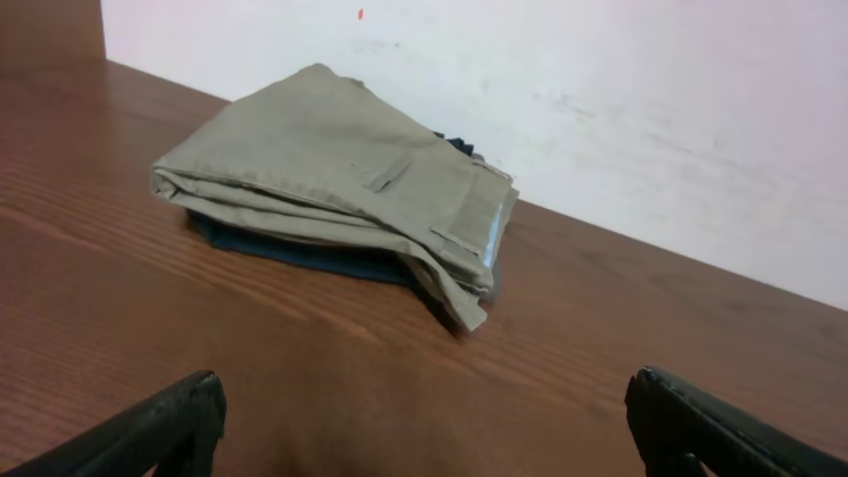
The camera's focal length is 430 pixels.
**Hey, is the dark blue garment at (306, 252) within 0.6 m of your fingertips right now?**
Yes.

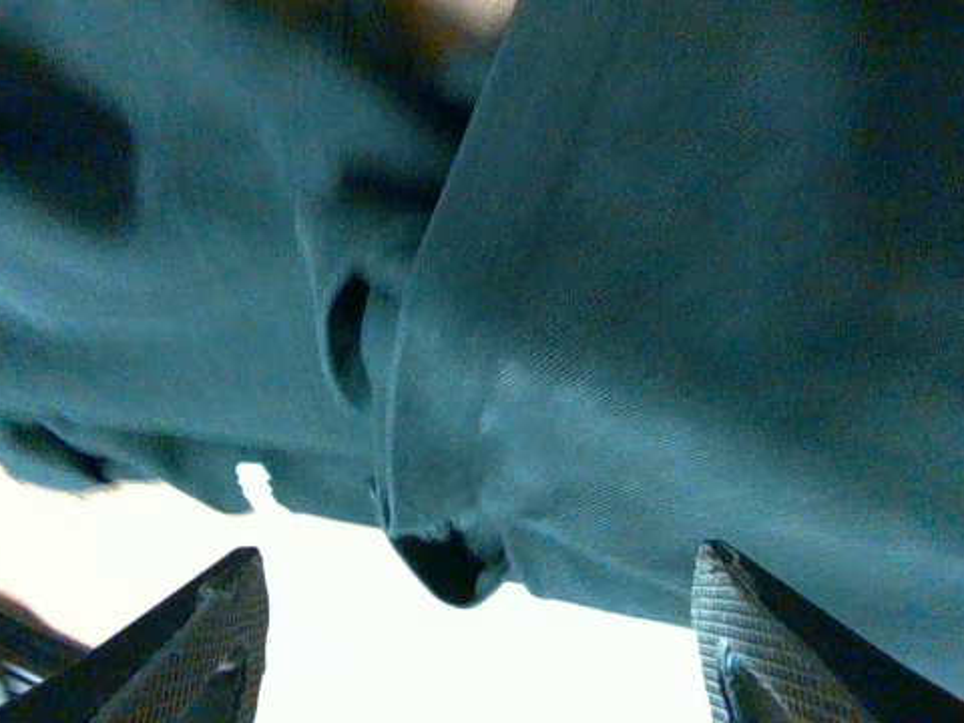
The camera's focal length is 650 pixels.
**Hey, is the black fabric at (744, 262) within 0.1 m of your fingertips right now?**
Yes.

